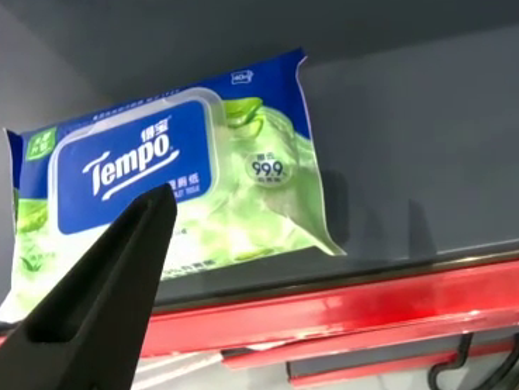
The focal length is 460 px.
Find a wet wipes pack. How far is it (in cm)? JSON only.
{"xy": [214, 138], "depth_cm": 23.6}
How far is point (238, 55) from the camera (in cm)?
30.5
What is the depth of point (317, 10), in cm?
30.3
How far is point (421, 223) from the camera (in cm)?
25.7
